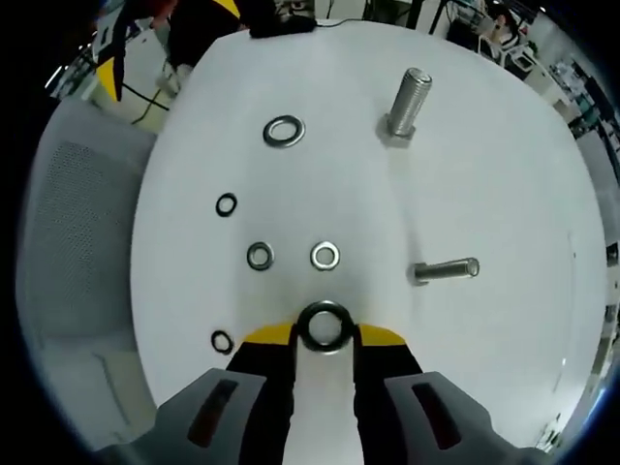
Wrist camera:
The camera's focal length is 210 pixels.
The spot at (454, 305) — depth in mm? A rough figure will do. Number only.
121
Which one is closer to the lens, the spot at (359, 164) or the held washer @ (325, 326), in this image?
held washer @ (325, 326)
Checking: how far is the spot at (474, 237) from the held washer @ (325, 326) in mm? A rough figure will do. Number only.
134
Are the camera and the spot at (333, 159) separated by more than 300 mm? Write 1 for yes and 0 for no.
0
